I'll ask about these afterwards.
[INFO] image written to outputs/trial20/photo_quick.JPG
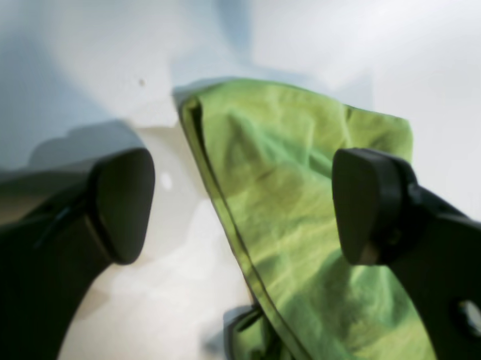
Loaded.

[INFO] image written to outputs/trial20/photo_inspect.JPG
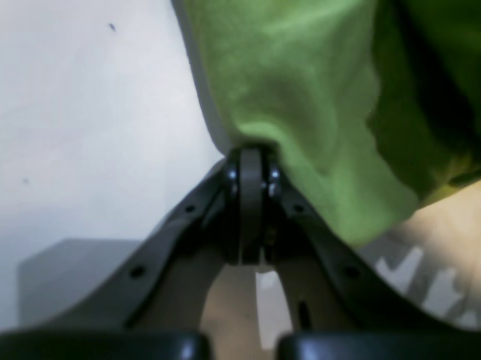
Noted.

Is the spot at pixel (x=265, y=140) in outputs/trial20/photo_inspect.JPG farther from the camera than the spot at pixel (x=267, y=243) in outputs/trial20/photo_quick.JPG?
No.
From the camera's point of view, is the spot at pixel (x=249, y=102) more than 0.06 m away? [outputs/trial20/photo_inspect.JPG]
Yes.
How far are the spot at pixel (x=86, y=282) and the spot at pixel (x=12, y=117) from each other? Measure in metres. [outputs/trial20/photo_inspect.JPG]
0.070 m.
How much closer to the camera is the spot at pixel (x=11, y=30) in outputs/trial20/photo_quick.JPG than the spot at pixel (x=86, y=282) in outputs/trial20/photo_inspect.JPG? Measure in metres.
0.025 m.
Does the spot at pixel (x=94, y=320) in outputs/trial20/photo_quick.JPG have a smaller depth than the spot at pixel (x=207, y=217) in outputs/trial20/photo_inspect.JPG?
No.
